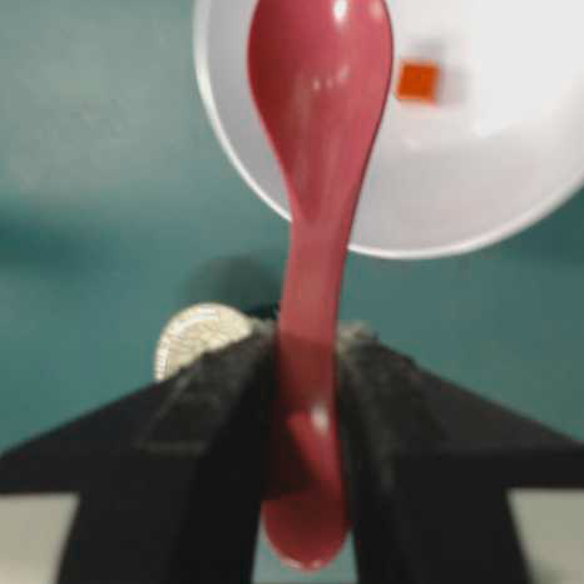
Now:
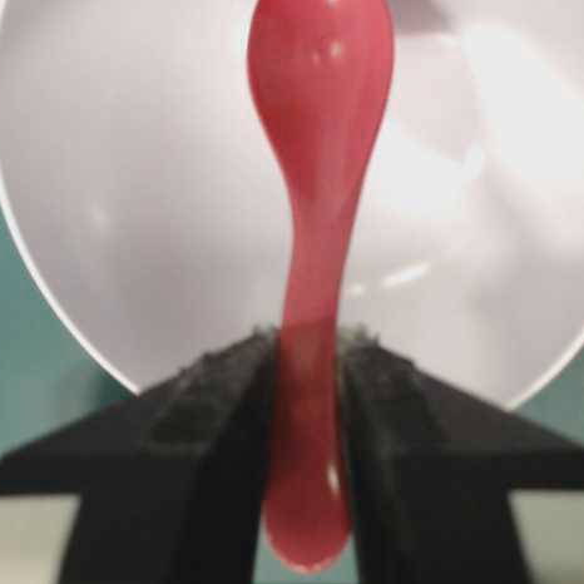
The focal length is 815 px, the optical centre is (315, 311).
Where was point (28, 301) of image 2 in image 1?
[184, 222]
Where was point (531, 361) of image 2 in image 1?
[580, 174]
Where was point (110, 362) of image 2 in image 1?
[257, 184]
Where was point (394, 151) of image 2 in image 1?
[489, 74]
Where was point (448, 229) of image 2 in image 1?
[525, 125]
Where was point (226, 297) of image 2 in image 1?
hidden
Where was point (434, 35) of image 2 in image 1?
out of view
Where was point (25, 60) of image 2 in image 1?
out of view
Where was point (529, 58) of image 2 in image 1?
out of view
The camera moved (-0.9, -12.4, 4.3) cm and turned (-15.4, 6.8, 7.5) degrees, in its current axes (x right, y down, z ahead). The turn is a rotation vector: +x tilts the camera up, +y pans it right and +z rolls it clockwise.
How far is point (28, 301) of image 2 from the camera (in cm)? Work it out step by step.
In image 1: (184, 222)
Lens distortion: small
Corrected for the turn = (184, 222) rotated by (15.4, -6.8, -7.5) degrees = (43, 9)
Parallax in y = 9 − 301 = -292 px
Pixels from centre = 9 − 311 = -302 px
Depth = (focal length × move down − pixels from centre × move ahead) / parallax = (815 × (-12.4) − (-302) × 4.3) / (-292) = (-10106 − (-1298.6)) / (-292) = -8807.4 / (-292) = 30.2 cm
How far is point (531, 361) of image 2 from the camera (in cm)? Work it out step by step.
In image 1: (580, 174)
Lens distortion: small
Corrected for the turn = (580, 174) rotated by (15.4, -6.8, -7.5) degrees = (459, -90)
Parallax in y = -90 − 361 = -451 px
Pixels from centre = -90 − 311 = -401 px
Depth = (focal length × move down − pixels from centre × move ahead) / parallax = (815 × (-12.4) − (-401) × 4.3) / (-451) = (-10106 − (-1724.3)) / (-451) = -8381.7 / (-451) = 18.6 cm
